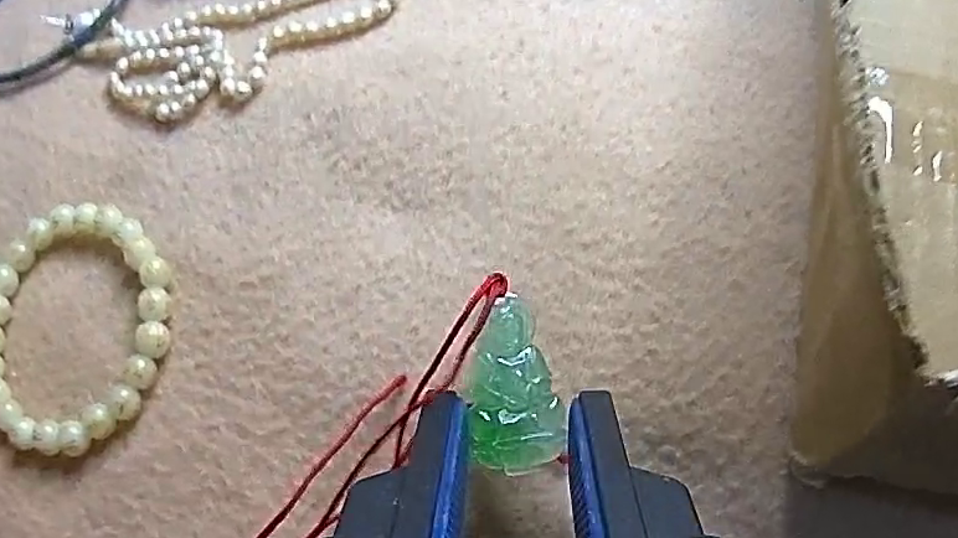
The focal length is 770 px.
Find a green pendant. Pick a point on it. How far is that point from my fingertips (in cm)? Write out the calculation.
Where the fingertips would meet: pixel (523, 426), depth ≈ 12.9 cm
Green pendant: pixel (515, 408), depth ≈ 12.4 cm
Ahead = object depth − fingertip depth = 12.4 − 12.9 = -0.5 cm
Right of the fingertips ≈ -0.1 cm
Down from the fingertips ≈ -0.4 cm
Distance = √(ahead² + right² + down²) = √((-0.5)² + (-0.1)² + (-0.4)²) = 0.6 cm
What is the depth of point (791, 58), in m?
0.172
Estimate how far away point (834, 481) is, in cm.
12.7
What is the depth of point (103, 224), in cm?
16.0
